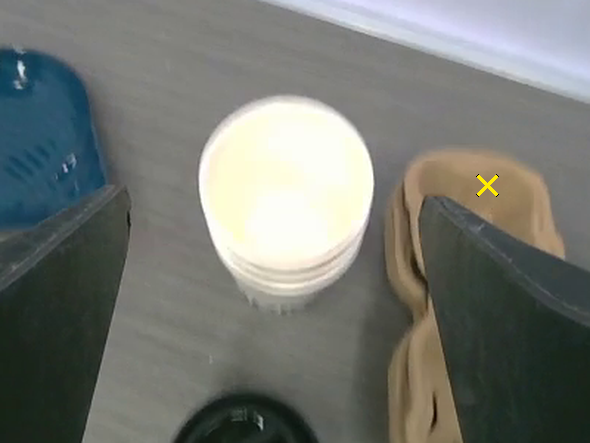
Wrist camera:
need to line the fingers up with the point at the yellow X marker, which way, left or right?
right
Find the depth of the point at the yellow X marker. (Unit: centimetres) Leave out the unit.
39.7
